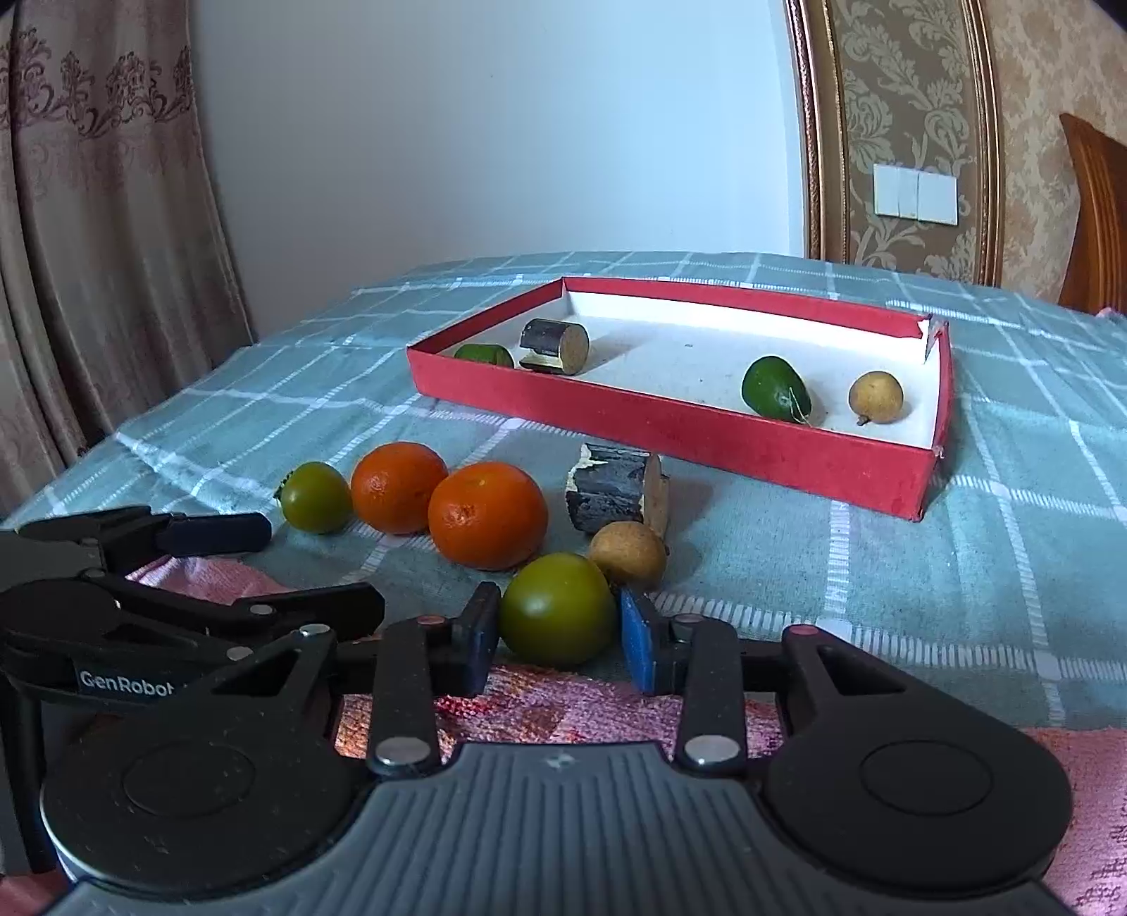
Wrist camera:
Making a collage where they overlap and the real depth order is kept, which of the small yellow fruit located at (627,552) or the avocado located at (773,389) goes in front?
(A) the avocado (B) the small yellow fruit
B

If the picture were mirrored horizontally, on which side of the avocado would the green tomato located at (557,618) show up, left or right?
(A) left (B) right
B

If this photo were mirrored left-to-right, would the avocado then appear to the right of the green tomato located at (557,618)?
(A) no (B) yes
A

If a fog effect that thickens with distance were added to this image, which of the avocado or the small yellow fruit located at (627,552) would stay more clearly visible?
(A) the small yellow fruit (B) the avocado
A

